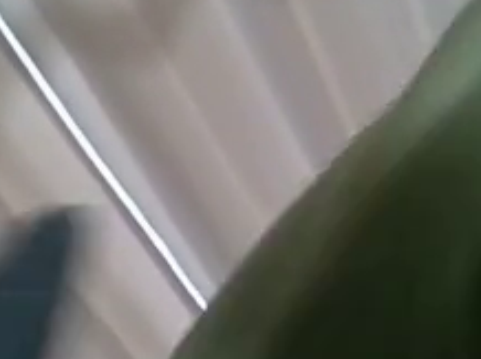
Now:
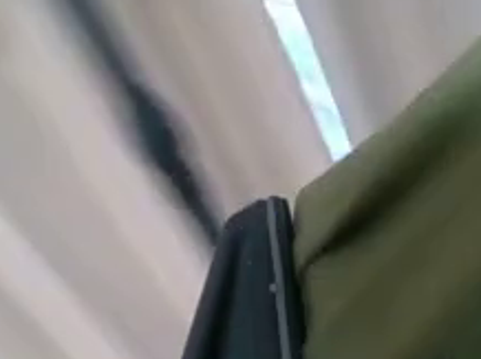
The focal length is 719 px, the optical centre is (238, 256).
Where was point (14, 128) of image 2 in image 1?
out of view
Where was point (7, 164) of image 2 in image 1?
out of view
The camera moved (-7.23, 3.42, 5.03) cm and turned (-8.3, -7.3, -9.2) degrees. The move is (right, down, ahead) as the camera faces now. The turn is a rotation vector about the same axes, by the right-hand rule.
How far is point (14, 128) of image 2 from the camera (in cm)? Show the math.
Same point in image 1: out of view, so can't triangulate
Depth ≈ 71.1 cm
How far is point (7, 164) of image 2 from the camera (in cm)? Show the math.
Same point in image 1: out of view, so can't triangulate
Depth ≈ 74.3 cm
